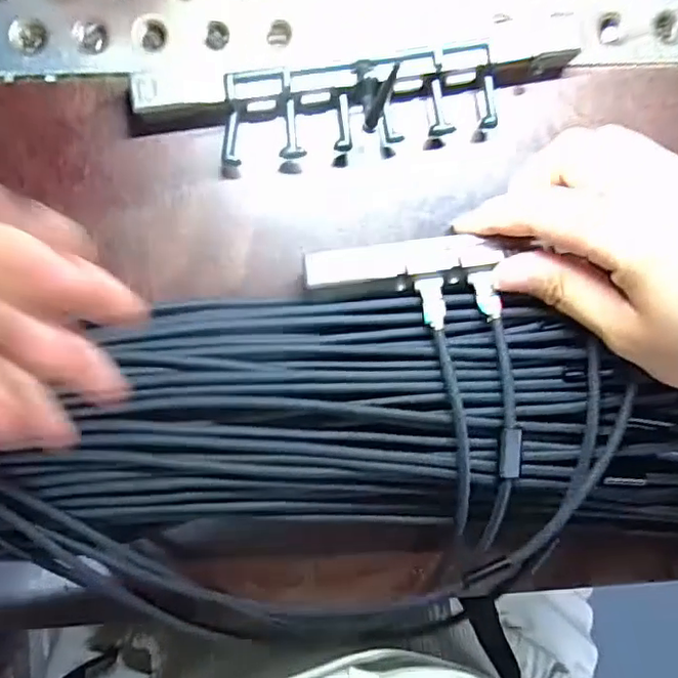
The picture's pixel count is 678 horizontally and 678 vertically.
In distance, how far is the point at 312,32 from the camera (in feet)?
0.851

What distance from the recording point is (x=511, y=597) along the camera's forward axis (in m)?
0.454

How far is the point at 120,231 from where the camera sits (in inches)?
9.96

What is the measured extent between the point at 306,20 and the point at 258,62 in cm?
2.7

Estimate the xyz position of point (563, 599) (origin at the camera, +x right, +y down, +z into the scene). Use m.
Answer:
(0.170, 0.198, 0.469)

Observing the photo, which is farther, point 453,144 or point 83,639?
point 83,639

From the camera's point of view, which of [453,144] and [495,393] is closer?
[495,393]

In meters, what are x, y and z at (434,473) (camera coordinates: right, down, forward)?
(0.038, 0.054, 0.245)

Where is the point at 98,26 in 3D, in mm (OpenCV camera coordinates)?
(-99, -129, 251)

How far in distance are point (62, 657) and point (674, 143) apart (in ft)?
1.656

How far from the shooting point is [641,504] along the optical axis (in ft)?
0.872

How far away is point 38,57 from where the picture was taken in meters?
0.249

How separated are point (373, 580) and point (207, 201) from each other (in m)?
0.179

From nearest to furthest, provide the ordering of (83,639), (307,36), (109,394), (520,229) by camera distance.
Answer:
1. (109,394)
2. (520,229)
3. (307,36)
4. (83,639)

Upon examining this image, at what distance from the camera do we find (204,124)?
24.7 cm

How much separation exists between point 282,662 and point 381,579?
4.46 inches

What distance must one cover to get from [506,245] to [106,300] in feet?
0.509

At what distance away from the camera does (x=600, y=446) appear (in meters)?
0.241

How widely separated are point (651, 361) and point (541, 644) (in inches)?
12.37

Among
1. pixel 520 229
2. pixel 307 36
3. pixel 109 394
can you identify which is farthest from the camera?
pixel 307 36

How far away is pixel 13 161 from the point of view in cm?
24.8

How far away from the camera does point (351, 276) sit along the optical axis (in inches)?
9.60

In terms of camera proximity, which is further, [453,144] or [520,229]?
[453,144]
